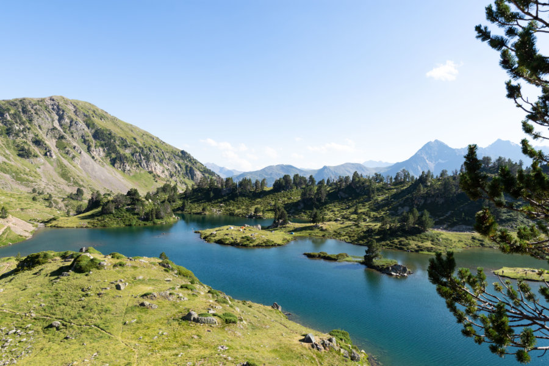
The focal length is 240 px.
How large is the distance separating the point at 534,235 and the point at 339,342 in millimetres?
35022

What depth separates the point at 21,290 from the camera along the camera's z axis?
37.7 m

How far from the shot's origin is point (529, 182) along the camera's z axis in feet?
38.0

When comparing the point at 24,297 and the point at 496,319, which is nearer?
the point at 496,319

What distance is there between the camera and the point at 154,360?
24.2 m

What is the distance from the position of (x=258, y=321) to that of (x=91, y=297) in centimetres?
2699

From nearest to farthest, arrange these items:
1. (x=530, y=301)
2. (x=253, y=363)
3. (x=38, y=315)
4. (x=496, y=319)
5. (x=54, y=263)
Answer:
(x=496, y=319), (x=530, y=301), (x=253, y=363), (x=38, y=315), (x=54, y=263)

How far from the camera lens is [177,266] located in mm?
59812

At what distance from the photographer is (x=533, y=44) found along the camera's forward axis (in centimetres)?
1168

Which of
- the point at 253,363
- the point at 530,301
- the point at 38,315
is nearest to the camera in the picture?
the point at 530,301

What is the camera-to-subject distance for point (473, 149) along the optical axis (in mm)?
11195

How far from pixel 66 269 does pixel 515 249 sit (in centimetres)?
6190

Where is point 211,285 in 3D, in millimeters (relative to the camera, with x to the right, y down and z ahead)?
(-19780, 32324, 74750)

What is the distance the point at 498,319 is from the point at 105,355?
109 feet

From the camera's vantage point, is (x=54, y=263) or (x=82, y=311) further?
(x=54, y=263)

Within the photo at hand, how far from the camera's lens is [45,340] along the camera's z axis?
26375 mm

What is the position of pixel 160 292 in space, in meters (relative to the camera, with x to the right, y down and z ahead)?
(-19.51, 18.78, 40.53)

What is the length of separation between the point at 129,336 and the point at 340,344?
30.9 m

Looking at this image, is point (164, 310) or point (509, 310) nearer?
point (509, 310)

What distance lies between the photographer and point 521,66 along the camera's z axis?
12062 mm

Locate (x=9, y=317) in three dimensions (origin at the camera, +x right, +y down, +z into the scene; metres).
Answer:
(-33.44, 16.97, 29.81)

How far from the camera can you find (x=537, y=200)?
12.2 m

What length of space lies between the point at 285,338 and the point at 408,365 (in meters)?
24.4
